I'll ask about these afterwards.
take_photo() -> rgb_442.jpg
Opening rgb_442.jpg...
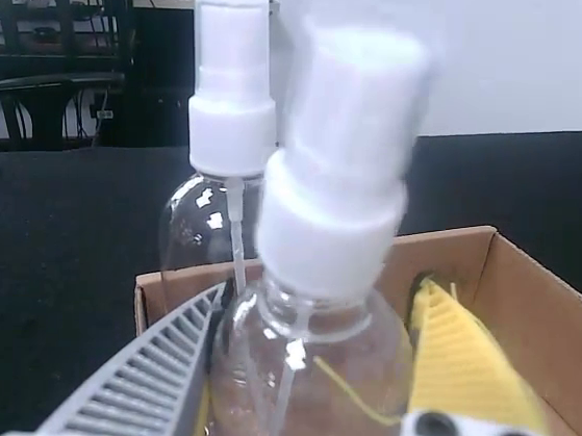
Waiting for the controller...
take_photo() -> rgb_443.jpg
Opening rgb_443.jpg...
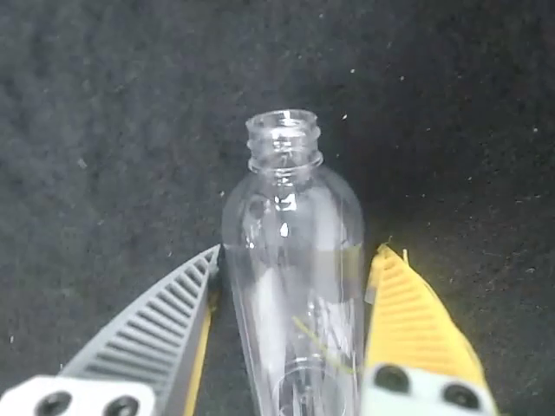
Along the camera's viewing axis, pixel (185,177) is 0.13 meters out.
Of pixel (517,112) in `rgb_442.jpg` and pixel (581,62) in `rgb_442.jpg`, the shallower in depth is pixel (581,62) in `rgb_442.jpg`.
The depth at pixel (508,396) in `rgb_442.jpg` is 0.09 meters.
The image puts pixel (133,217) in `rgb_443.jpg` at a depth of 0.13 meters.
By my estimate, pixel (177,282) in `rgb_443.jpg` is 0.11 meters from the camera.
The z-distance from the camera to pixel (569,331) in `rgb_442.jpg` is 0.19 meters.
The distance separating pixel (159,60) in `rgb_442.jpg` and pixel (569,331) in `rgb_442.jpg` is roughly 1.73 meters.
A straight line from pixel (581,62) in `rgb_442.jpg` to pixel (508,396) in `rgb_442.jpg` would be 0.90 meters long.
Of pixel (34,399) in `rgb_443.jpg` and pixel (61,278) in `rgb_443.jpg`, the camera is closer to pixel (34,399) in `rgb_443.jpg`.
